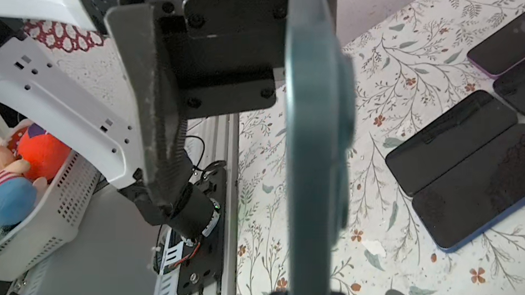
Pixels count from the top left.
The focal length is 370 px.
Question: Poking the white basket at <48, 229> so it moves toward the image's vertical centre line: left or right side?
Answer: left

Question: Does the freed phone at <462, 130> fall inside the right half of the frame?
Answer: yes

